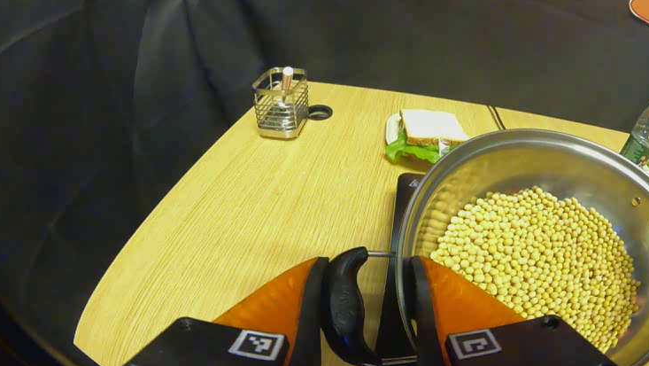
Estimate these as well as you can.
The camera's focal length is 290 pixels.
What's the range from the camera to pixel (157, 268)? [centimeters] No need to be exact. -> Around 27 cm
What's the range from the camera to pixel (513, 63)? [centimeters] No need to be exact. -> Around 49 cm
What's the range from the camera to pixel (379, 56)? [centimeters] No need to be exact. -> Around 60 cm
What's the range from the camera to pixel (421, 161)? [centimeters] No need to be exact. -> Around 42 cm
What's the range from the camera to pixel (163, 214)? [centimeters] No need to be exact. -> Around 33 cm
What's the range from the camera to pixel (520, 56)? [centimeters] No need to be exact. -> Around 47 cm
